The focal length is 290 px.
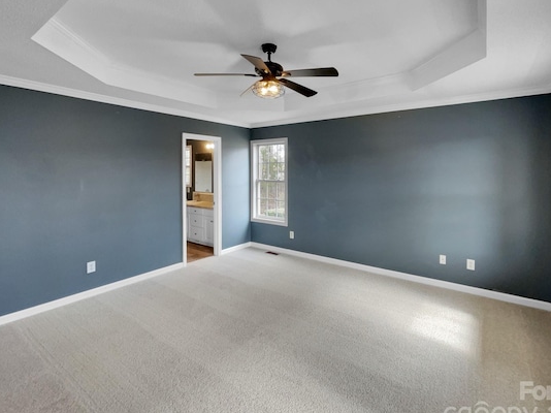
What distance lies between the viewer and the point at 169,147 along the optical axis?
14.5ft

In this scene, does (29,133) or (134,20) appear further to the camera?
(29,133)

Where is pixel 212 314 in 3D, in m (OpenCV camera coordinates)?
(-0.66, 1.13, 3.16)

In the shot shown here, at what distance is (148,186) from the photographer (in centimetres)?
423

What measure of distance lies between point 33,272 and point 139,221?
122 cm

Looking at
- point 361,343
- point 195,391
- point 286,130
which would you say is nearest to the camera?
point 195,391

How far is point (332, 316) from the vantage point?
119 inches

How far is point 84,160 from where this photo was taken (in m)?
3.56

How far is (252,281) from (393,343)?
2.05 m

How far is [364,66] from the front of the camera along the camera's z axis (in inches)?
117

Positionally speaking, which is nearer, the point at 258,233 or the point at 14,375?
the point at 14,375

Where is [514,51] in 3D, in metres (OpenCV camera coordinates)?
(1.84, -1.20, 2.02)

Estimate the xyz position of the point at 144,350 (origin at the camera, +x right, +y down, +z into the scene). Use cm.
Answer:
(-108, 120, 256)

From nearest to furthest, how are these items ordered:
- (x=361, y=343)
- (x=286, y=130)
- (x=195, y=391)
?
(x=195, y=391) < (x=361, y=343) < (x=286, y=130)

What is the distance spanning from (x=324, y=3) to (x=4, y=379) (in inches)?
138

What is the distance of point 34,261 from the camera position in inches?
129

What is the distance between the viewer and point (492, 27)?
1703 mm

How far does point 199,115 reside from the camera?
4.65 m

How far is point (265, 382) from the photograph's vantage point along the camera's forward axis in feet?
6.92

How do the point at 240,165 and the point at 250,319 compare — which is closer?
the point at 250,319

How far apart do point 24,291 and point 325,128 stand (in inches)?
169

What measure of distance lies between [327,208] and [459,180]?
6.48ft

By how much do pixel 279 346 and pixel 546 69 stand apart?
3.43 meters
